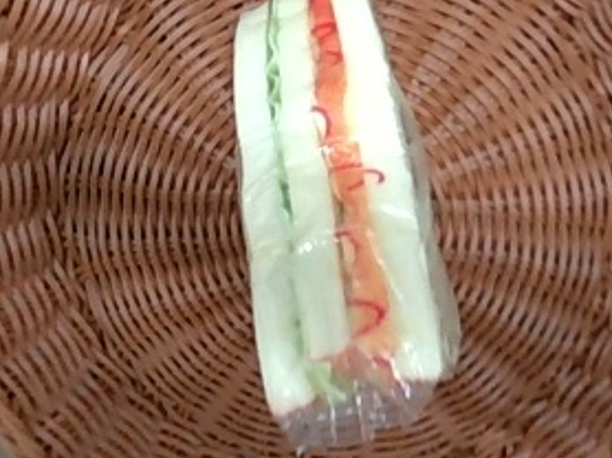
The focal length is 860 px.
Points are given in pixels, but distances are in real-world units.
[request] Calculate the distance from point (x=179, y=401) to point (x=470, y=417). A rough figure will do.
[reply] roughly 119 millimetres
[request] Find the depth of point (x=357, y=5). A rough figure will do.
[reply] The camera is 271 millimetres from point (x=357, y=5).
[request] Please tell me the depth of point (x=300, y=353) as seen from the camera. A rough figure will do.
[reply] 222 millimetres from the camera.
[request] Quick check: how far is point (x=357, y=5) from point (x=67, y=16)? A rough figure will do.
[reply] Straight line: 105 millimetres.
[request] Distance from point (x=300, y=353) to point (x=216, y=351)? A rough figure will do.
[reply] The distance is about 126 millimetres.
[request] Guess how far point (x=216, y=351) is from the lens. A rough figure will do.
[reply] Estimated at 342 millimetres.
